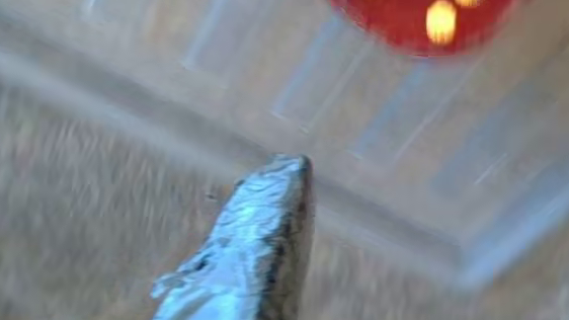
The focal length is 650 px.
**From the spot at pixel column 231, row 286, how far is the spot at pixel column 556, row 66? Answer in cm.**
15.6

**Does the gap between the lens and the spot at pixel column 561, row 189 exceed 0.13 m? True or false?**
True

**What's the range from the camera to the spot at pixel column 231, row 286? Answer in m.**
0.093

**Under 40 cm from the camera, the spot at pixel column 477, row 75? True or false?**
True

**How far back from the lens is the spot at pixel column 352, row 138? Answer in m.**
0.241

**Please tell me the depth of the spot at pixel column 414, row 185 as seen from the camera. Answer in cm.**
25.0

